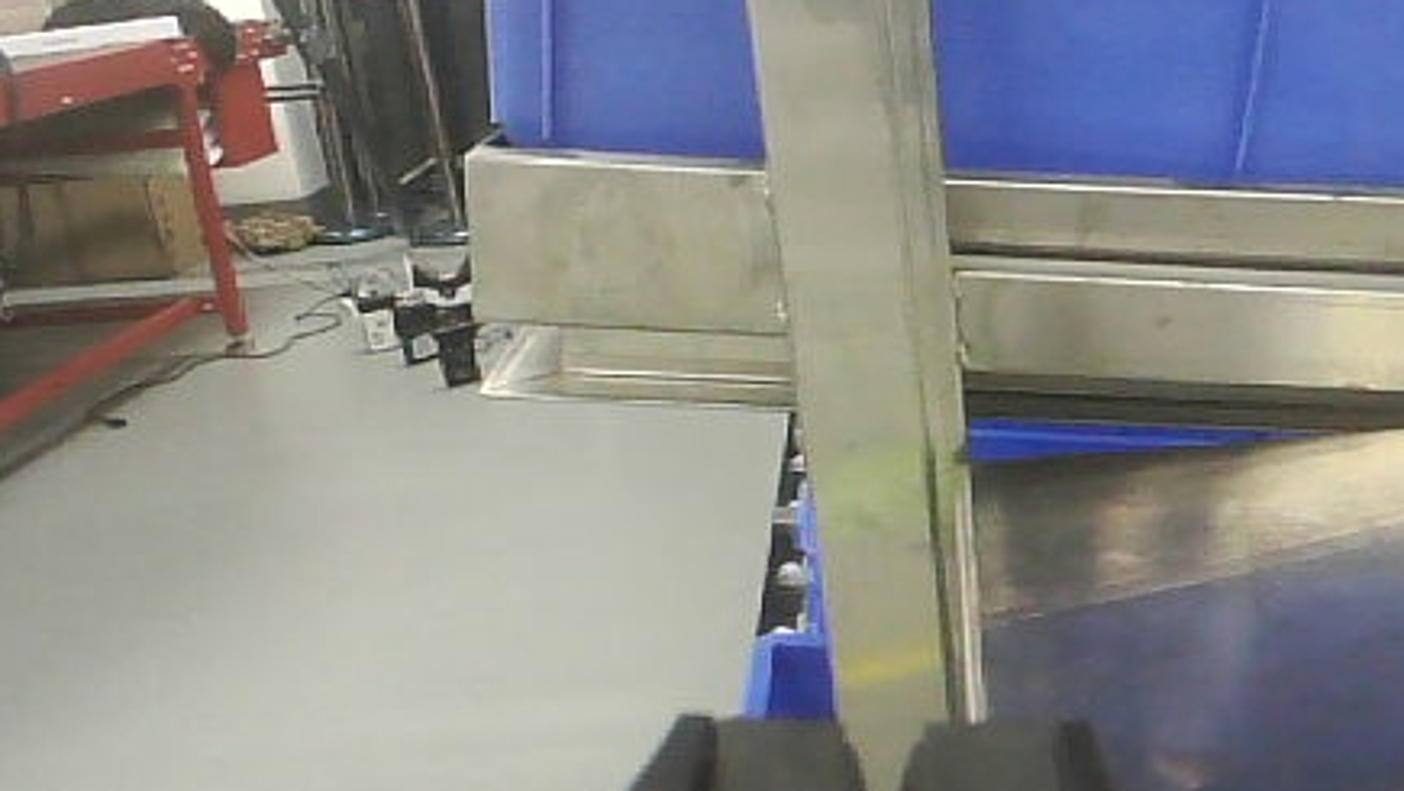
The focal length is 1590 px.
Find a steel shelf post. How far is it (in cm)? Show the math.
Pixel: (853, 243)
Opposite edges: (786, 292), (950, 272)
Apparent size = sqrt((950 - 786)**2 + (292 - 272)**2) = 165 px
True size ~ 6.1 cm
Distance = focal length * true size / apparent size = 1590 * 6.1 / 165 = 58.8 cm
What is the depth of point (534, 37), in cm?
65.5
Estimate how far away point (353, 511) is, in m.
2.630
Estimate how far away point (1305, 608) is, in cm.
46.8
